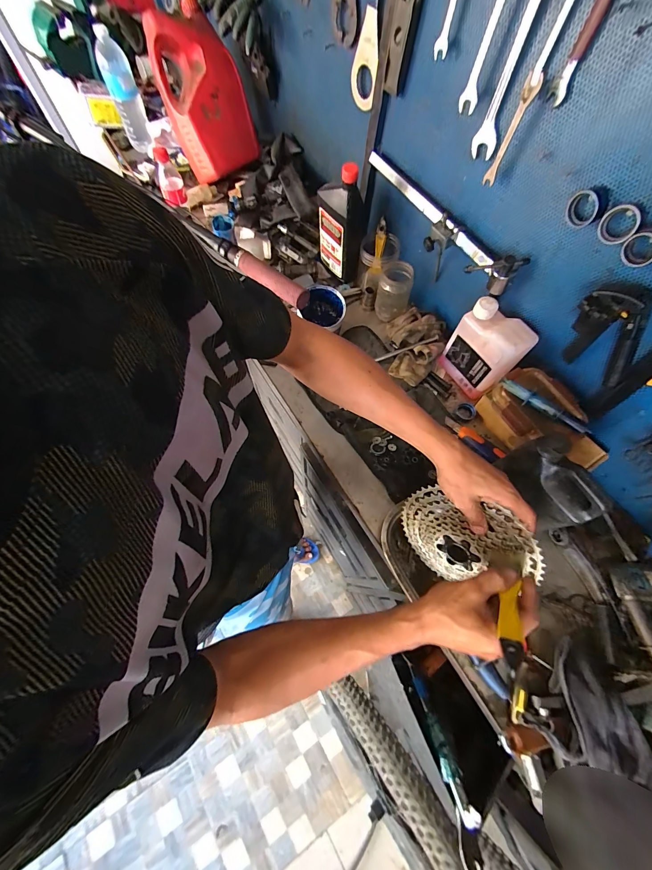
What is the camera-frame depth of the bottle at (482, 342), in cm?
62.1
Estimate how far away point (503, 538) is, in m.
0.45
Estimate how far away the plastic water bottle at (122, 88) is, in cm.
89.7
